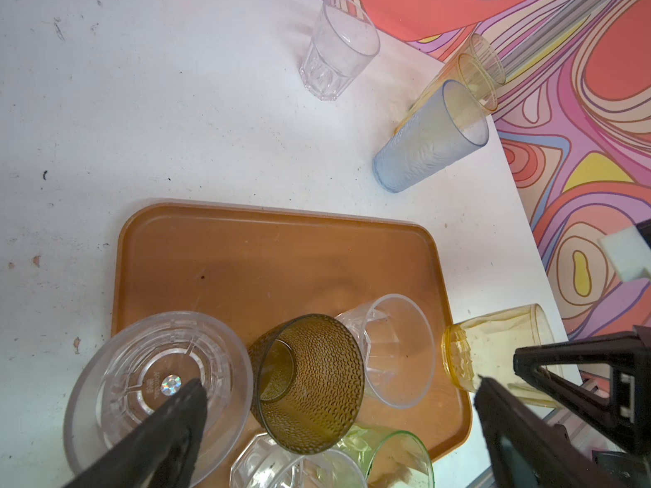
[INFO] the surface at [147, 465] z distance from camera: 0.075 m
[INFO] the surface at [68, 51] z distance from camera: 0.260 m
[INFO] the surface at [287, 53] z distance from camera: 0.393 m
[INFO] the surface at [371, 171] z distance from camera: 0.411 m
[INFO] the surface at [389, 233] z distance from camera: 0.388 m
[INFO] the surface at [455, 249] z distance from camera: 0.459 m
